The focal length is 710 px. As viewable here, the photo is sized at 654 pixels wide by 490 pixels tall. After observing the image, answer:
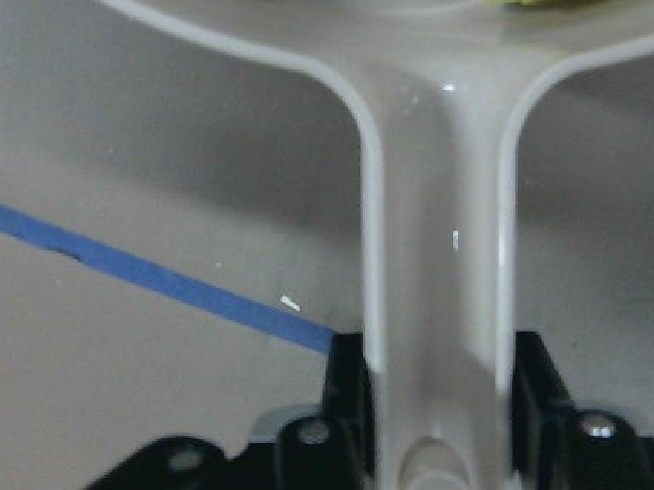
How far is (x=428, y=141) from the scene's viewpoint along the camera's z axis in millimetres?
153

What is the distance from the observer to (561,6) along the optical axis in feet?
0.590

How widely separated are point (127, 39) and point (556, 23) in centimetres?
15.7

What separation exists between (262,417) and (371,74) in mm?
77

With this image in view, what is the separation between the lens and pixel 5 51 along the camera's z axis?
0.867 ft

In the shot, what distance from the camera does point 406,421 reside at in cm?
15.5

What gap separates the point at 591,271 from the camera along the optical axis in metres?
0.249

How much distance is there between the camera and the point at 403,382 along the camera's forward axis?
15.4 cm

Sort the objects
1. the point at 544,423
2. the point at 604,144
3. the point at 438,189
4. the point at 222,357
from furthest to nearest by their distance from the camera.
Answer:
the point at 222,357
the point at 604,144
the point at 438,189
the point at 544,423

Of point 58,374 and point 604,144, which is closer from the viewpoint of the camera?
point 604,144

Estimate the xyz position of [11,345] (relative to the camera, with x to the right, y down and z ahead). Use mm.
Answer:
(-118, 38, 276)

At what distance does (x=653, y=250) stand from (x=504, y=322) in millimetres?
128

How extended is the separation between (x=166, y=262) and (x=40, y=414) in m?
0.076

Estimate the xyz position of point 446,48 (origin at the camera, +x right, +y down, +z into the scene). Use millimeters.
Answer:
(27, -45, 160)

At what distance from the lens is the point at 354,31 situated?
0.582ft

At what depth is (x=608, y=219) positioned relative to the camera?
246 millimetres

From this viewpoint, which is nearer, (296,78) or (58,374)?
(296,78)

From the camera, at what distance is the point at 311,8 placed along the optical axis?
0.194m

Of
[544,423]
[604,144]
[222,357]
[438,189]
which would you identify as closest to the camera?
[544,423]

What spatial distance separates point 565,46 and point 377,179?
0.166 feet

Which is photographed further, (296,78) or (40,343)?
(40,343)

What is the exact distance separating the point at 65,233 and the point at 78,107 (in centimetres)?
4.7

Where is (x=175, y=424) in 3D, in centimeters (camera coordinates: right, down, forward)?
(-5.7, 6.8, 27.3)
